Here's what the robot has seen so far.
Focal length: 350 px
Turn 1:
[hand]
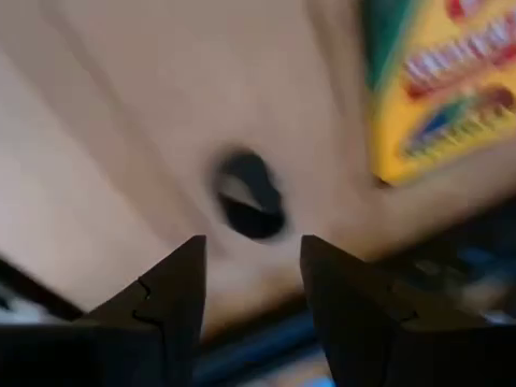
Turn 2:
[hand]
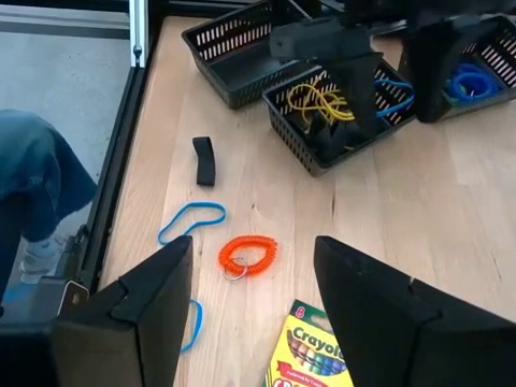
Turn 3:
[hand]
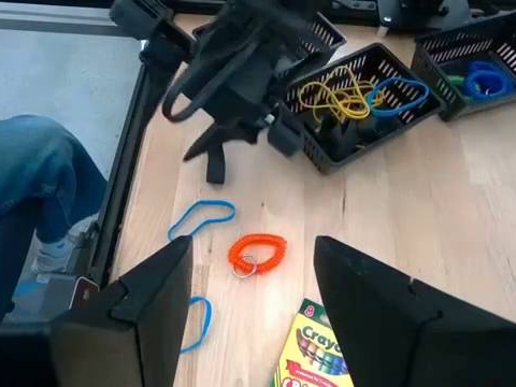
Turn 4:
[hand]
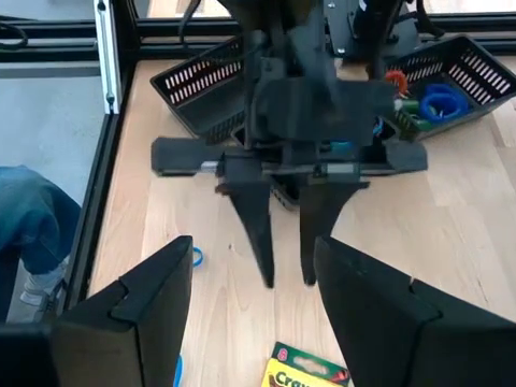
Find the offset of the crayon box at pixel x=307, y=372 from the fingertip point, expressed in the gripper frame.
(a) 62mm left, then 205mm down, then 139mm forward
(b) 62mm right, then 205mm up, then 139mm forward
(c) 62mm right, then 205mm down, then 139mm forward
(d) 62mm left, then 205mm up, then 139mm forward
(c) 62mm right, then 205mm down, then 139mm forward
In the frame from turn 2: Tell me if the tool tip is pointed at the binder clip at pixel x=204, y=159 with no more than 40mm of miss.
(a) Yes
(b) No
(b) No
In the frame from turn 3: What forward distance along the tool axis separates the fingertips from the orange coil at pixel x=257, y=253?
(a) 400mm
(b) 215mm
(b) 215mm
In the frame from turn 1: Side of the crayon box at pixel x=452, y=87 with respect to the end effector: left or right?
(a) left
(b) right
(b) right
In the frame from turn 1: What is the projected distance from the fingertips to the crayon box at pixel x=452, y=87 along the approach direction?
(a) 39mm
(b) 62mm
(b) 62mm
